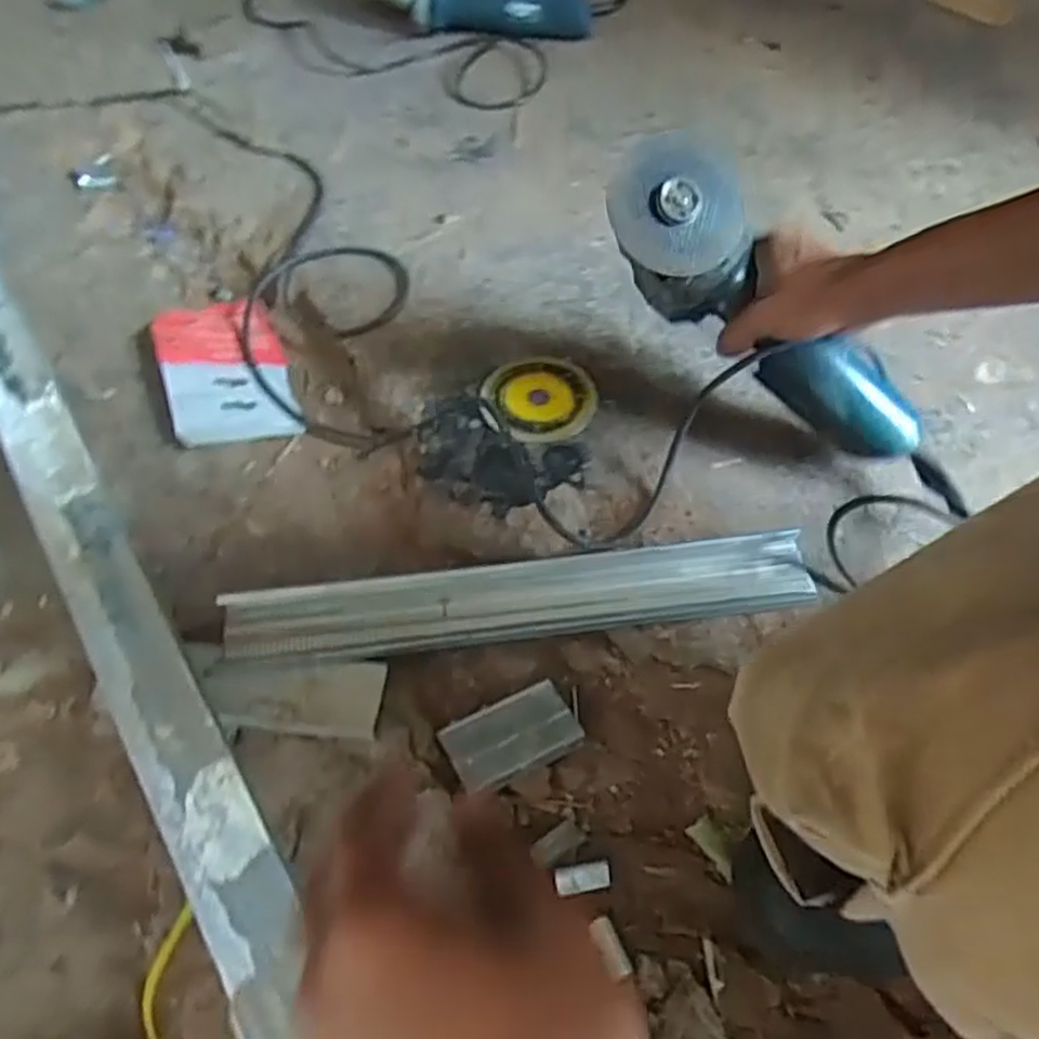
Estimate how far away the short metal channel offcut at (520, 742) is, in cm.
56.0
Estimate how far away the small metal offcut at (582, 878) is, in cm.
52.1
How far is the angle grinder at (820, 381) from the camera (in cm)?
59.7
